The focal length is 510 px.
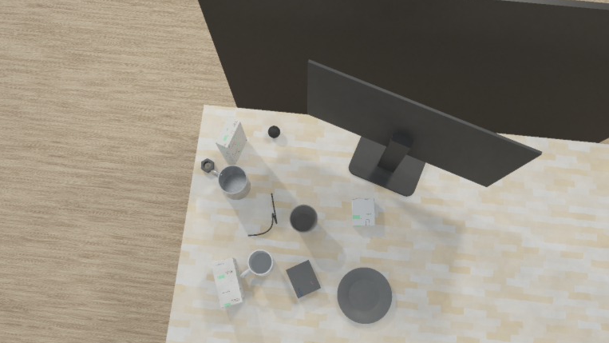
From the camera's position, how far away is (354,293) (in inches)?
59.31

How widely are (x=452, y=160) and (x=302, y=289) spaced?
56.5cm

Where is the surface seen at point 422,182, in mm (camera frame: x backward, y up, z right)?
(-1590, -35, 371)

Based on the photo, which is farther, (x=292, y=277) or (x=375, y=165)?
(x=375, y=165)

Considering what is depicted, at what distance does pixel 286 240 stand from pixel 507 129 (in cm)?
125.8

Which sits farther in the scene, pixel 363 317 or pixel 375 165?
pixel 375 165

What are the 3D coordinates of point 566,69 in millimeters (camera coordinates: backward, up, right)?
(-1662, 335, 860)

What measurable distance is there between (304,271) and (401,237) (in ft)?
1.035

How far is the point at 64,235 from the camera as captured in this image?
7.858ft

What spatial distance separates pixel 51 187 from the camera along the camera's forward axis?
2.450 m

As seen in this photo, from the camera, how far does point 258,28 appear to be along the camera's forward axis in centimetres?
161.4

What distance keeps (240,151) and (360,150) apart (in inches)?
14.93

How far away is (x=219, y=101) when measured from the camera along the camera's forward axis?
255.5 centimetres

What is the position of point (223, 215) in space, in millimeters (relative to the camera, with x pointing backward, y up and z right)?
(-1567, -136, -253)

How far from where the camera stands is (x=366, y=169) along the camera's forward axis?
159.1 cm

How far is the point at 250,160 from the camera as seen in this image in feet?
5.278

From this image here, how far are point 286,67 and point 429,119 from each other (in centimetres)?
82.4

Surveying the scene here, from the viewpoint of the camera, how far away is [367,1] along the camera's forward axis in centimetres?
140.6

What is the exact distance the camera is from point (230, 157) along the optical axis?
154.5 cm

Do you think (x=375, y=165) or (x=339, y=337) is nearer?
(x=339, y=337)

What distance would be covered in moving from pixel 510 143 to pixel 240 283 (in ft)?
2.769
